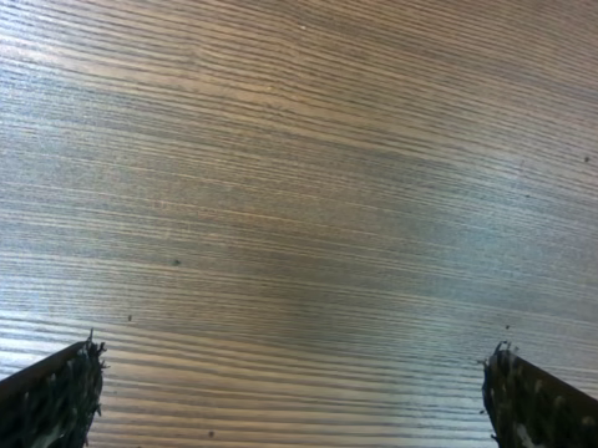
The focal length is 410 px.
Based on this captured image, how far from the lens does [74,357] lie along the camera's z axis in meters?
0.084

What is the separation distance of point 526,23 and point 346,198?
0.134 meters

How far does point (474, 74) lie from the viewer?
8.50 inches

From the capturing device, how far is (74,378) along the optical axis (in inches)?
3.29

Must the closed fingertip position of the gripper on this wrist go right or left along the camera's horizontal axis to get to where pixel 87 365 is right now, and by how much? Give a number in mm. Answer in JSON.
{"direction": "left", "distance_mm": 46}

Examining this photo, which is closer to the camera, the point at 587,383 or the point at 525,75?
the point at 525,75

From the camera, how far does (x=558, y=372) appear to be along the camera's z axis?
0.924 ft

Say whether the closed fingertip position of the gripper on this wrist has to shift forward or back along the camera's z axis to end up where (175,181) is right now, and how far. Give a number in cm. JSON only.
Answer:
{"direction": "forward", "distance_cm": 10.7}

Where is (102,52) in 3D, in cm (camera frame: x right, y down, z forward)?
(-8.9, -7.8, 18.2)

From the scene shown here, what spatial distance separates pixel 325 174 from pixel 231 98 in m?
0.062

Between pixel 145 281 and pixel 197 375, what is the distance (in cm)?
6.4

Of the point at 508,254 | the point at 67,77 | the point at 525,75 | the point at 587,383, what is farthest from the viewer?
the point at 587,383

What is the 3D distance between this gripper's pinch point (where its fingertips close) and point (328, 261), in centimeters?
13.5

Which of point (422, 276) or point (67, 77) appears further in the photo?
point (422, 276)

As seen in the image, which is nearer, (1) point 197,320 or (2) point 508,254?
(1) point 197,320

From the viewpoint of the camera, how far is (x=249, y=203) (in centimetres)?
21.2

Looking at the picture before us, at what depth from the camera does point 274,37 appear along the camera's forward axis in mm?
194

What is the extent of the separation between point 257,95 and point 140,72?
0.055 metres

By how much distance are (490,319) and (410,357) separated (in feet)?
0.189

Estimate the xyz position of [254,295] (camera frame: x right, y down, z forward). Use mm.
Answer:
(-25, 40, 226)

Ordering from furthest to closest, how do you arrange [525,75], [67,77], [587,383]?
1. [587,383]
2. [525,75]
3. [67,77]

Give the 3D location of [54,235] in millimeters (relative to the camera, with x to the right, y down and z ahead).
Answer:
(-121, 6, 199)

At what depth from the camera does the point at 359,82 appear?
20.6 centimetres

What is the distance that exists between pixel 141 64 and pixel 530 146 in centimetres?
21.4

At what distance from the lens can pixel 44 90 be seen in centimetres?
18.2

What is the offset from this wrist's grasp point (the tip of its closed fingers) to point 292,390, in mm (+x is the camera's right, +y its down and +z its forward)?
(-3, 68, 151)

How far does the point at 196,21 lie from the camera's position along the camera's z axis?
0.611 feet
